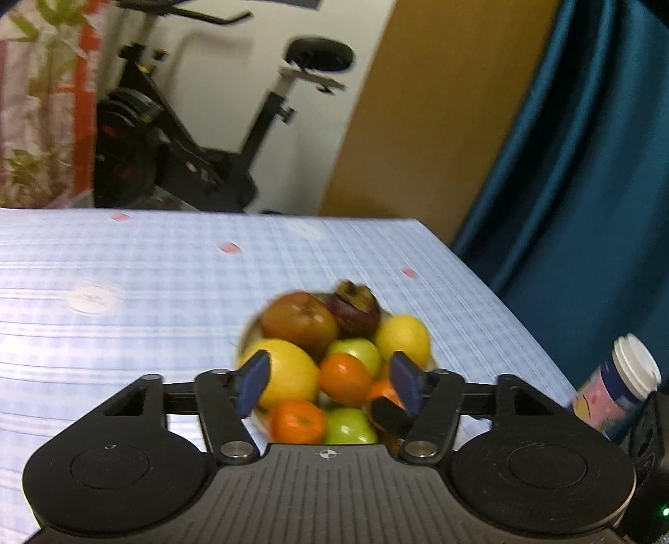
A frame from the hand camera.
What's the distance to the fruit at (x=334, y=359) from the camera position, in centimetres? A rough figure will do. Approximately 22 centimeters
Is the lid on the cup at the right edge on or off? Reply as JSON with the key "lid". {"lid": "on"}
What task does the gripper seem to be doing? Picking fruit from a bowl
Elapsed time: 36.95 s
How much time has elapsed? 36.95 s
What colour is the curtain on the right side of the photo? Dark teal blue
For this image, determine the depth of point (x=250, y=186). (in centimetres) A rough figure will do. Approximately 102 centimeters
